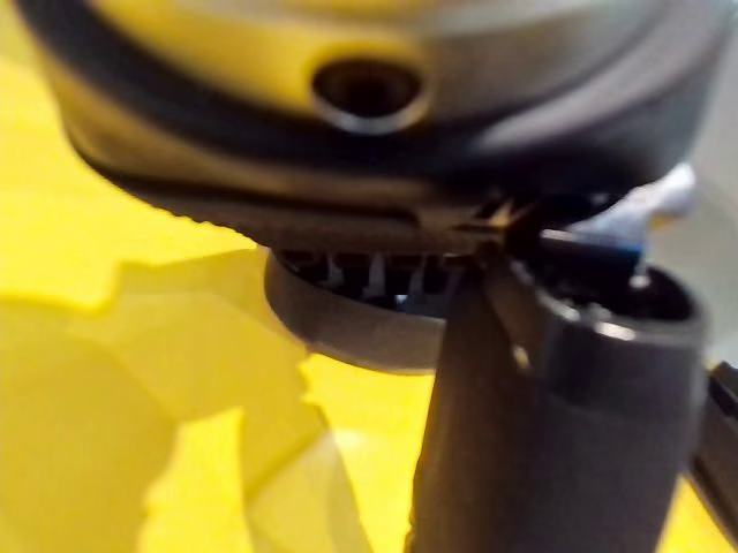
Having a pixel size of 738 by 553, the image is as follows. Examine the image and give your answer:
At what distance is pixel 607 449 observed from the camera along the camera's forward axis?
0.145ft

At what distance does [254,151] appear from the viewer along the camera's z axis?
48 mm

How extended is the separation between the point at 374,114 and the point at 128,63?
3.0 cm

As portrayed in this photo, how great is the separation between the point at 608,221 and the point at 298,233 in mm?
55

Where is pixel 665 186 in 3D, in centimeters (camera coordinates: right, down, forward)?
(4.5, -1.8, 5.5)

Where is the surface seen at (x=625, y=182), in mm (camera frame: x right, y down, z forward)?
(36, -17, 51)

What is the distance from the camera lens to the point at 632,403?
42 millimetres

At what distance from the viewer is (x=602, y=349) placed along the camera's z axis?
1.64 inches

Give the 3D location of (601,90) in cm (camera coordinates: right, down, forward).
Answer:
(2.6, -2.5, 4.0)

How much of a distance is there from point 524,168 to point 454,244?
2.2 centimetres

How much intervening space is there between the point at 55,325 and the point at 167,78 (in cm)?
12.6

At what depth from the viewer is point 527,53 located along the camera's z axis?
37 millimetres

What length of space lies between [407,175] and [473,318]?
0.027m

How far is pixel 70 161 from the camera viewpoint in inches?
6.65

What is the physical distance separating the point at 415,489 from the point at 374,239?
5.6 centimetres

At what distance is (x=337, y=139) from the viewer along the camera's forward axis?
47 mm

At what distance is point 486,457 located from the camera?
54 mm

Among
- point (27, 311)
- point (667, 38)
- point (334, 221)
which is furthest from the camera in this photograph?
point (27, 311)

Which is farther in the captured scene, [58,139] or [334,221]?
[58,139]

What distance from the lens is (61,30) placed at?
0.126ft

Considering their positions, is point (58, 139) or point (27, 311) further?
point (58, 139)

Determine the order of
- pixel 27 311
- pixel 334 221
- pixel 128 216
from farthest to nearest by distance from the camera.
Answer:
pixel 128 216 → pixel 27 311 → pixel 334 221

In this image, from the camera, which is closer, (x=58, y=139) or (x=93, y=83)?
(x=93, y=83)
